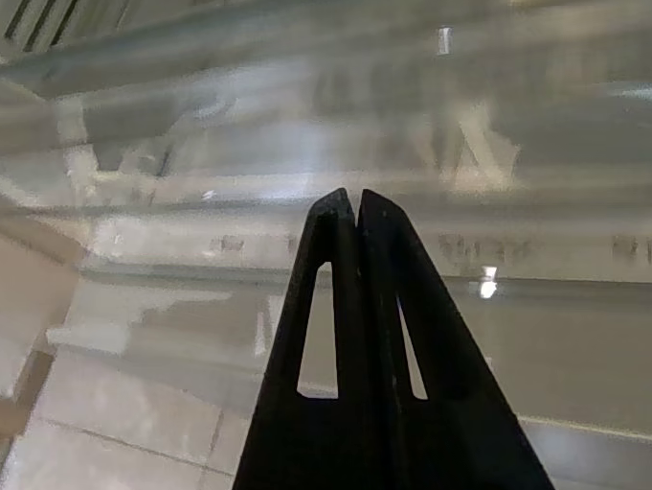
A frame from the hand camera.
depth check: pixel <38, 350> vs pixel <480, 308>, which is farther pixel <38, 350>
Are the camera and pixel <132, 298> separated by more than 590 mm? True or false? False.
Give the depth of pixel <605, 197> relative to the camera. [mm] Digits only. 241
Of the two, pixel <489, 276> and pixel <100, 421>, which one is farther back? pixel <100, 421>
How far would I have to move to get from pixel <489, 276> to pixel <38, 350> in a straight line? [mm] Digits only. 1622
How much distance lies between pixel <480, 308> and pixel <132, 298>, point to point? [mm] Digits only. 229
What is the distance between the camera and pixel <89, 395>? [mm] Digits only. 1554
